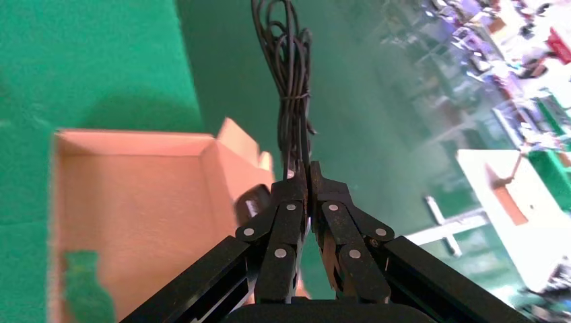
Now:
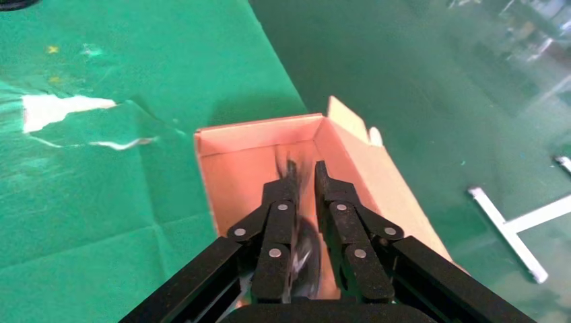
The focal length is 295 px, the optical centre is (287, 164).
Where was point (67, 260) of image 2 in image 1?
out of view
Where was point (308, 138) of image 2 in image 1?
[193, 154]
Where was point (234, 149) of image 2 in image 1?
[105, 153]
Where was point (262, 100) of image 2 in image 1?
[155, 103]
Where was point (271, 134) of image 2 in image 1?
[151, 144]
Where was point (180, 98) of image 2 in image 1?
[52, 81]
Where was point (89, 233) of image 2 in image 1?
out of view
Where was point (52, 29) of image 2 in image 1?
out of view
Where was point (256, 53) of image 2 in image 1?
[161, 50]
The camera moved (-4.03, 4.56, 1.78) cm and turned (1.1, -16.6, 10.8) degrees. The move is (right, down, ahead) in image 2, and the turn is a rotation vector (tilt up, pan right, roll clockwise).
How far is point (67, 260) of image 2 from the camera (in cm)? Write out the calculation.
In image 1: out of view, so can't triangulate
Depth: about 28.3 cm
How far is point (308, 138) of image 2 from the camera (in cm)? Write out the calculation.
In image 1: (193, 154)
Lens distortion: small
Corrected for the turn = (193, 154) rotated by (-1.1, 16.6, -10.8) degrees = (281, 169)
Disparity in y = 169 - 138 = 31 px
Pixels from centre = 169 - 164 = 5 px
Depth = (focal length * move down - pixels from centre * move ahead) / disparity = (295 * 4.56 - 5 * 1.78) / 31 = (1345.2 - 8.9) / 31 = 1336.3 / 31 = 43.1 cm
